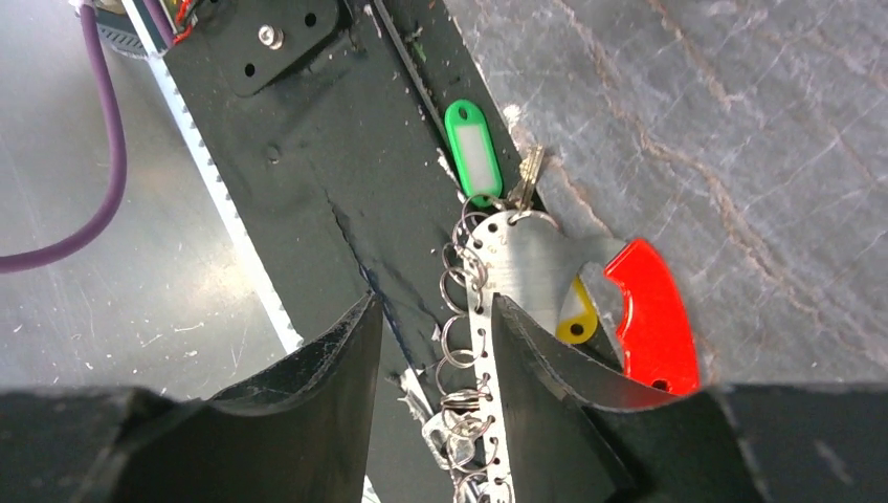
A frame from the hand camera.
If the gripper moved right, as seen from its wrist camera, would that carry it toward the yellow tag at <574, 320>?
=> Yes.
Measuring the yellow tag at <574, 320>'s sideways offset from the gripper along the camera's left-to-right axis, is it negative or positive?
=> Positive.
